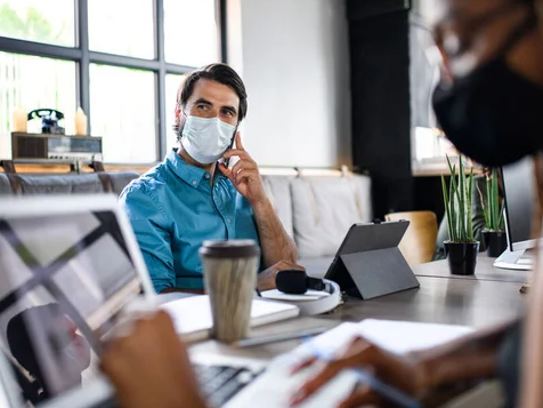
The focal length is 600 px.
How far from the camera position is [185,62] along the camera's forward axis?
4807mm

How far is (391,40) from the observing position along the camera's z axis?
216 inches

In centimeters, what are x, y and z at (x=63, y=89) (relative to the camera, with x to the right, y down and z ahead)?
(-138, -76, 398)

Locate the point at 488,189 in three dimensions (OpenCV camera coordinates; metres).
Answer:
(0.77, -0.05, 2.17)

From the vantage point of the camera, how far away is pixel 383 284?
1345 mm

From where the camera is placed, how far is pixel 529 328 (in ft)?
1.63

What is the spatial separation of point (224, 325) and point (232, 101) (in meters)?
1.30

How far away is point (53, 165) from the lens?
142 inches

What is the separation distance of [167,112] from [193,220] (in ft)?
9.44

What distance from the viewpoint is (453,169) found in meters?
1.98

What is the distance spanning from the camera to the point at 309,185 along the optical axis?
4771mm

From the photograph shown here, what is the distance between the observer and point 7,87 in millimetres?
3634

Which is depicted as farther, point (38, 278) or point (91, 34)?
point (91, 34)

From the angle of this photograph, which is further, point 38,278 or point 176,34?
point 176,34

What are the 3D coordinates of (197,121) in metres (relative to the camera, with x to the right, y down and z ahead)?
(-0.25, -0.27, 2.02)

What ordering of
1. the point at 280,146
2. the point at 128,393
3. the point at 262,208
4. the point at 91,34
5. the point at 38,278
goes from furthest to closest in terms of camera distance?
1. the point at 280,146
2. the point at 91,34
3. the point at 262,208
4. the point at 38,278
5. the point at 128,393

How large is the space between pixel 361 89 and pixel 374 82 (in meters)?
0.18

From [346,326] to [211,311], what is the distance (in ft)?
0.72

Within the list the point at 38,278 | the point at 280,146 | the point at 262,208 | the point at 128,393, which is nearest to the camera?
the point at 128,393

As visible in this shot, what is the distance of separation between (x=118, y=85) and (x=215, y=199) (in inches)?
105

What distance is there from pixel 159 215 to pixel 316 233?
293 cm

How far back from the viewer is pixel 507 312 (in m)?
1.13

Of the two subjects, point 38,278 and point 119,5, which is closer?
point 38,278
